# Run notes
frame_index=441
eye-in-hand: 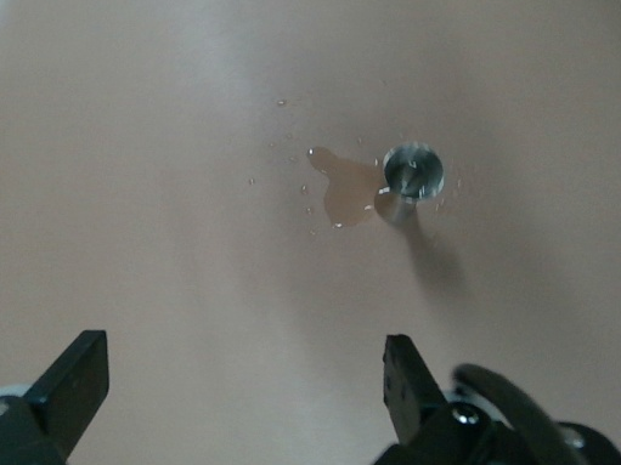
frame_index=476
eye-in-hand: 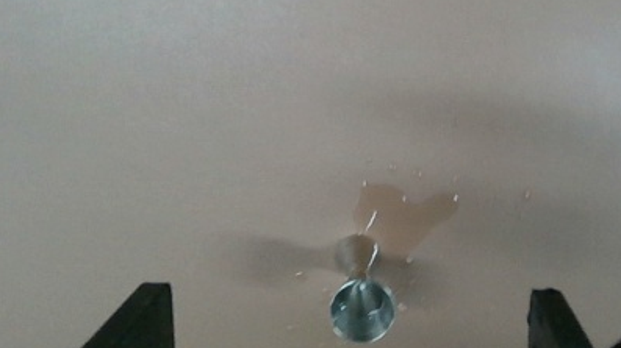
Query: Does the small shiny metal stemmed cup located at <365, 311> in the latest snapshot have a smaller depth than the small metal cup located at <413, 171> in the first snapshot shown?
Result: no
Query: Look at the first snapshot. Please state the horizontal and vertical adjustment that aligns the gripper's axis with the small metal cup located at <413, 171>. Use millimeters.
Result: 125 to the right; 49 up
